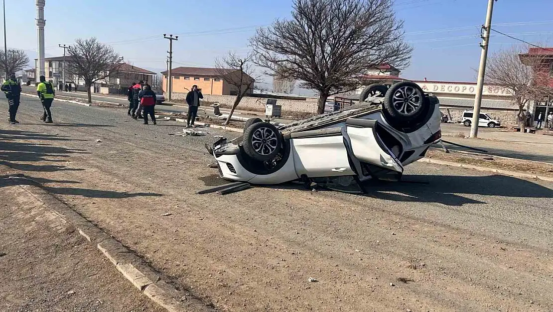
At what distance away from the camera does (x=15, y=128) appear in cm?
1309

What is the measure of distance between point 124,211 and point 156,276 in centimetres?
207

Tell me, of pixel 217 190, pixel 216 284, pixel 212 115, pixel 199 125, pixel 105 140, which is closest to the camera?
pixel 216 284

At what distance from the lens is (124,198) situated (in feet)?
19.3

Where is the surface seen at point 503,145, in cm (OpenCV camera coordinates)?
(919, -42, 1697)

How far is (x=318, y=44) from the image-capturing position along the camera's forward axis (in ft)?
45.1

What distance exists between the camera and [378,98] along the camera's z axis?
7.04 metres

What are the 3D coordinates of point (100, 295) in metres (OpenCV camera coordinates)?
(-1.33, 1.05, 3.17)

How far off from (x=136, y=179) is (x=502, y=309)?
5704 millimetres

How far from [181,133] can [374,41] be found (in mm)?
6998

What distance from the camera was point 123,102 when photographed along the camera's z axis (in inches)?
1411

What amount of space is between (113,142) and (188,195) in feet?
20.0

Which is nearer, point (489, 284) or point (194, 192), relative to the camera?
point (489, 284)

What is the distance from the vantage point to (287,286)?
11.1ft

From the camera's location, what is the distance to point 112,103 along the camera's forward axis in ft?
101

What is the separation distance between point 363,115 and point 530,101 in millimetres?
36544

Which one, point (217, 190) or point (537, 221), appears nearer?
point (537, 221)

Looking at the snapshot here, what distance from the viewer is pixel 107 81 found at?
6369 centimetres

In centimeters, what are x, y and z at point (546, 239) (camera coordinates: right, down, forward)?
(307, 95, 478)

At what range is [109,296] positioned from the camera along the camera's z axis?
10.3 ft

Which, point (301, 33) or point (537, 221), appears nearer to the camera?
point (537, 221)

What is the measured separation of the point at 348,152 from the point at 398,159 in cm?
91

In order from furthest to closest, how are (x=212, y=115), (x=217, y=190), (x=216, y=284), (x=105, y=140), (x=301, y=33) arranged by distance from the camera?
1. (x=212, y=115)
2. (x=301, y=33)
3. (x=105, y=140)
4. (x=217, y=190)
5. (x=216, y=284)
